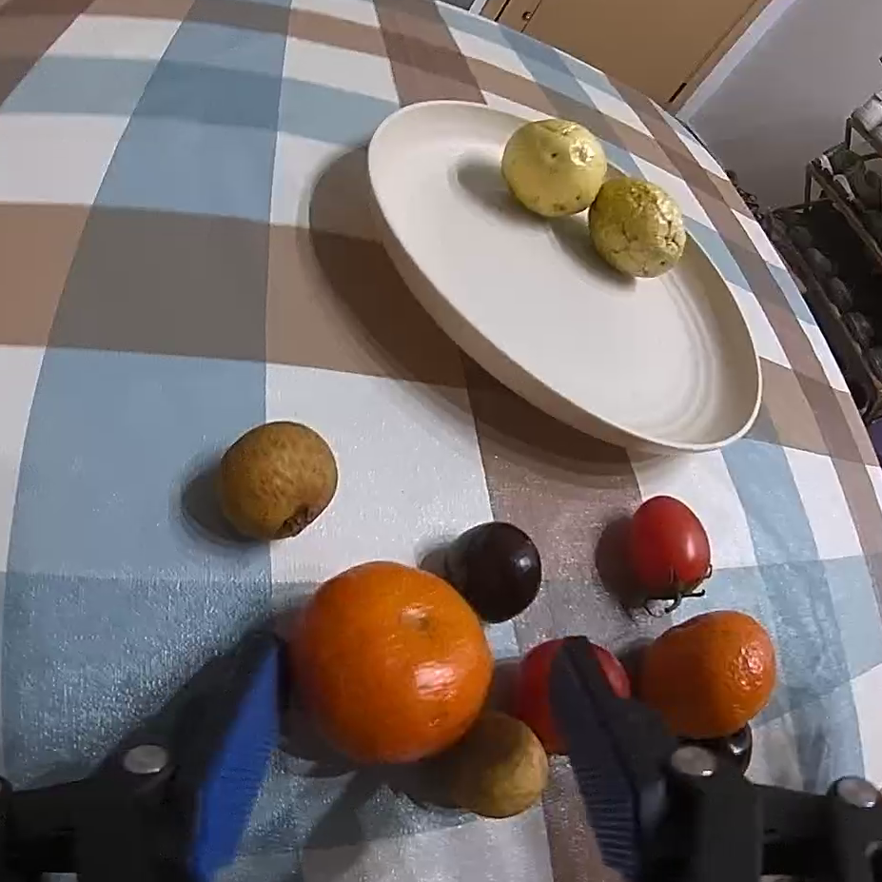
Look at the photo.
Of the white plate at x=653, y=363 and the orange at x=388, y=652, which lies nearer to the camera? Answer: the orange
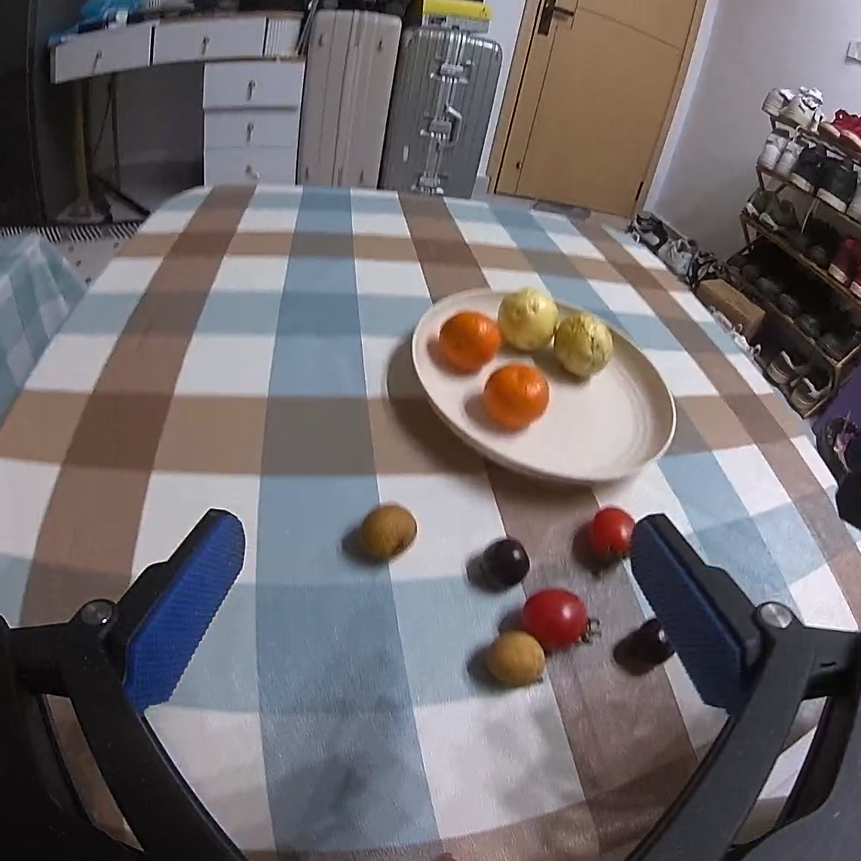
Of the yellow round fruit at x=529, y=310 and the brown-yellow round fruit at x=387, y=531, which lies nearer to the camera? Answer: the brown-yellow round fruit
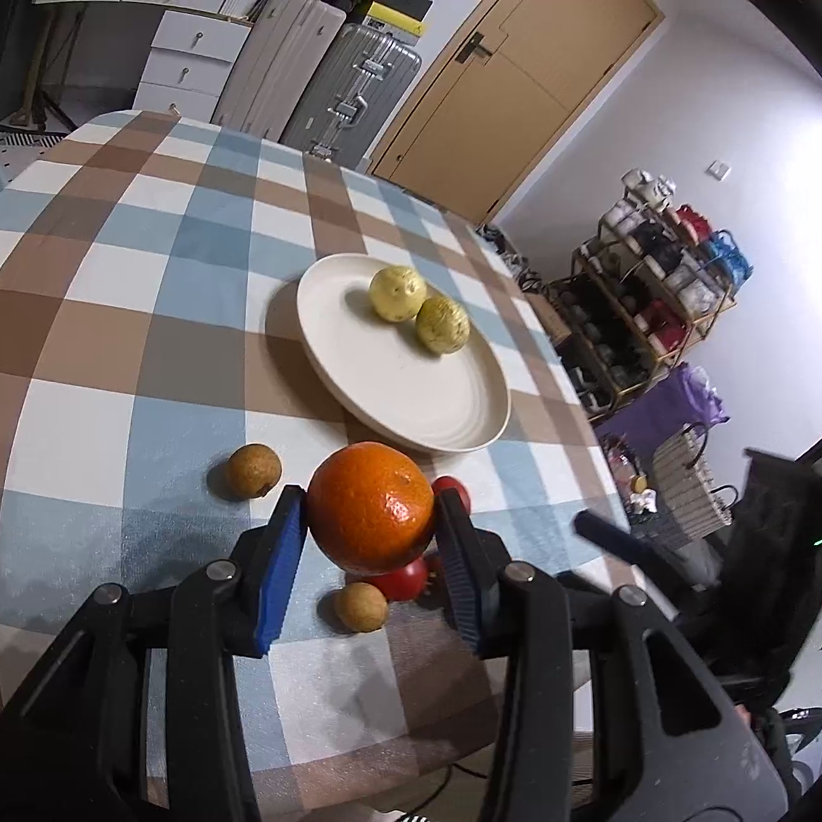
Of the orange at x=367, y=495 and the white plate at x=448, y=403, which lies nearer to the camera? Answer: the orange
